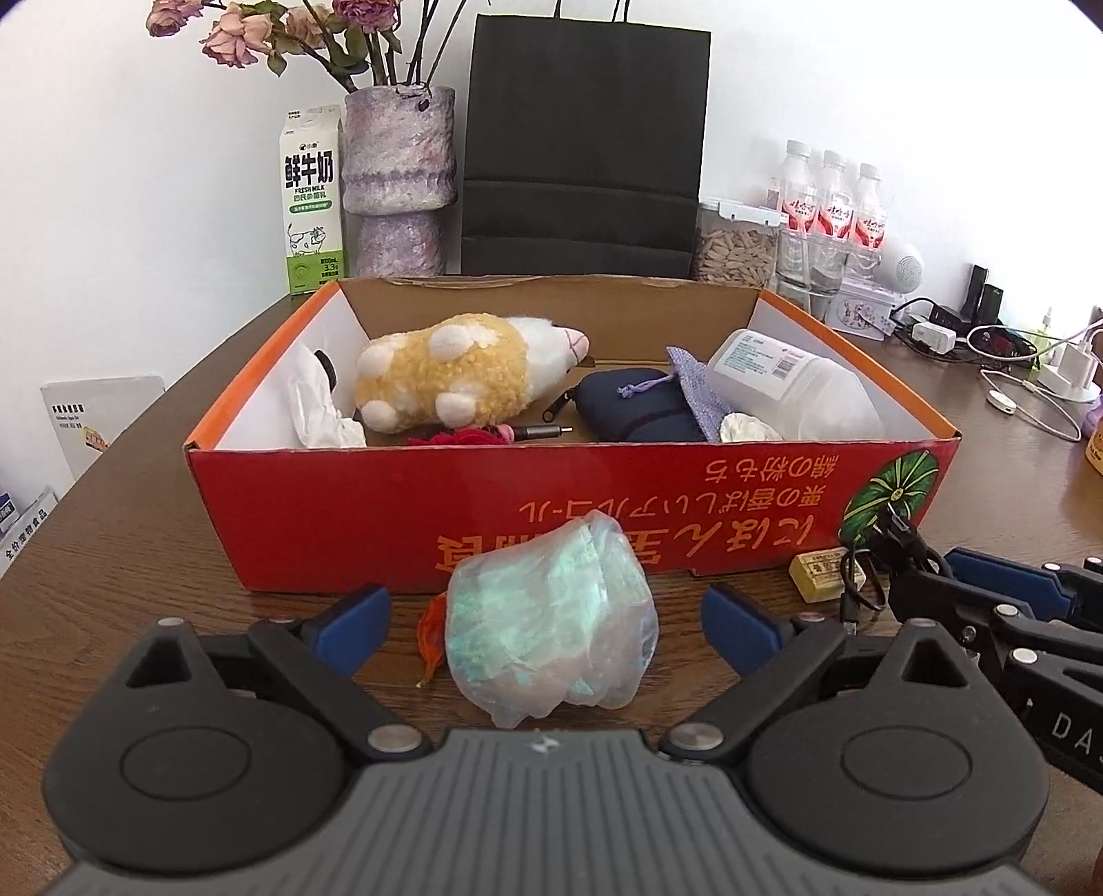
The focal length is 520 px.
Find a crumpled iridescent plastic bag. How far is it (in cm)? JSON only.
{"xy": [549, 631], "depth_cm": 12.8}
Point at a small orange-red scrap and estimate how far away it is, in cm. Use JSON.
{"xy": [431, 631], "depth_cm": 16.9}
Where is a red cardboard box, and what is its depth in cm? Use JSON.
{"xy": [414, 511], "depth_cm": 16.5}
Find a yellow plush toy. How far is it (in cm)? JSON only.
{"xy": [456, 376], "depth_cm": 23.7}
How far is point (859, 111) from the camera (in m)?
0.491
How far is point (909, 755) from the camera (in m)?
0.045
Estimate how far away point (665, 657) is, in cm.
17.6
